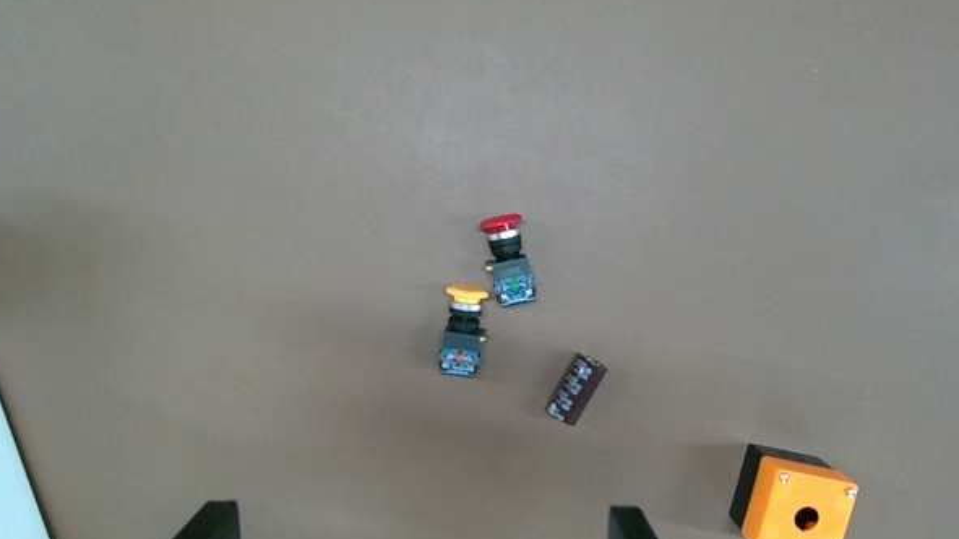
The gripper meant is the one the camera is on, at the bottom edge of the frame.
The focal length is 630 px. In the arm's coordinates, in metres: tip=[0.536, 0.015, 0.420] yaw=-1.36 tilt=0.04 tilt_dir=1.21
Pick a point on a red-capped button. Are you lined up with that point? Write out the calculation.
Red-capped button: at (497, 224)
Spot straight below the gripper: (469, 316)
Error right in the picture ≈ 0.027 m
Error up in the picture ≈ 0.081 m
Picture right, in the arm's axes = (cos(yaw), sin(yaw)) = (cos(-1.36), sin(-1.36)) = (0.209, -0.978)
Picture up, in the arm's axes = (-sin(yaw), cos(yaw)) = (0.978, 0.209)
Move = error right · picture right + error up · picture up = 0.027 · (0.209, -0.978) + 0.081 · (0.978, 0.209) = (0.085, -0.009) m
Target = tip + move = (0.536, 0.015) + (0.085, -0.009) = (0.621, 0.006) m
Distance to move = √(0.085² + (-0.009)²) = 0.085 m
Lined up (within 0.02 m)? 0.085 ≥ 0.02, so no
